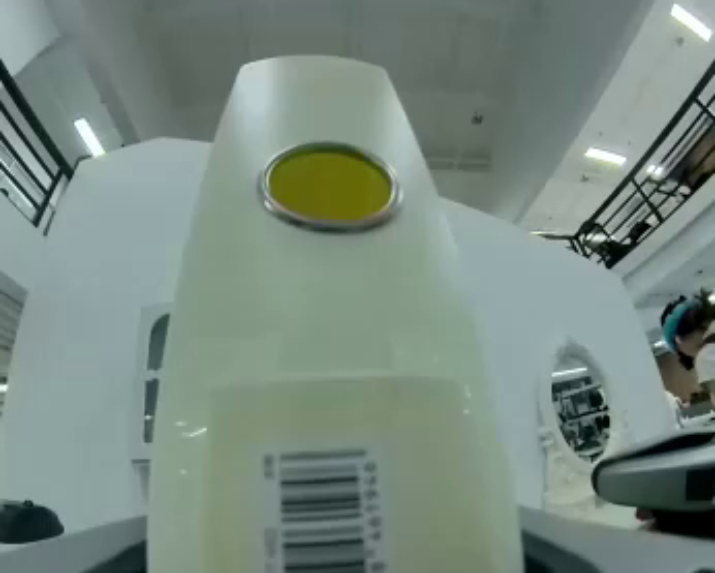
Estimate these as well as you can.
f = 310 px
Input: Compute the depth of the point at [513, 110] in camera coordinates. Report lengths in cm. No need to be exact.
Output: Around 406 centimetres
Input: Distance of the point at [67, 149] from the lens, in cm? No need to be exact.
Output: Around 257 centimetres
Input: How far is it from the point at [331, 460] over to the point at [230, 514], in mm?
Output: Around 28 millimetres
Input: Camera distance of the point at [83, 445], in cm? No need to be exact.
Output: Around 95 centimetres
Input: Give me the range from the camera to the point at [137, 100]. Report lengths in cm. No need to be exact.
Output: Around 281 centimetres
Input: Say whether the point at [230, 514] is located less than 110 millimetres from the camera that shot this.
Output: Yes
